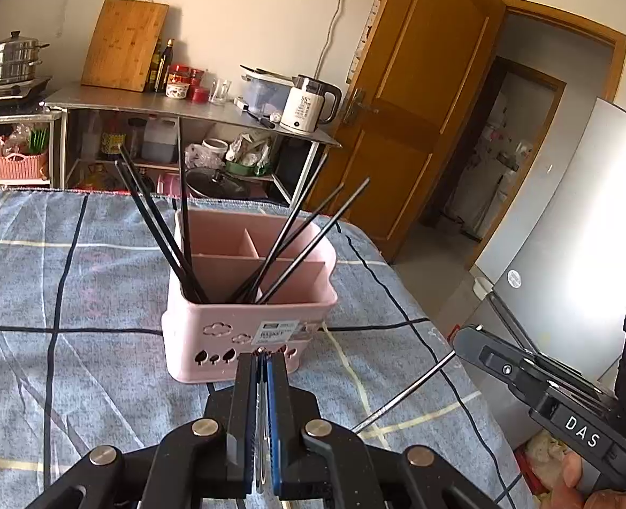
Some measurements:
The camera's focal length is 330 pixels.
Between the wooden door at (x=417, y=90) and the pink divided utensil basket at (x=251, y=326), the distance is 5 feet.
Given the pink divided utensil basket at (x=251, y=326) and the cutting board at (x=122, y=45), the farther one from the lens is the cutting board.
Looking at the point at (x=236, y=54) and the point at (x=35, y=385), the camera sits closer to the point at (x=35, y=385).
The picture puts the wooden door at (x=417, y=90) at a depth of 5 feet.
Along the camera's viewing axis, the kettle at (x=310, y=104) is 4 feet out.
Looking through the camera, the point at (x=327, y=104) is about 4 feet away.
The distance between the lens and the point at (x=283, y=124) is 4 feet.
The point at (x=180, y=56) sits 4 feet from the camera.
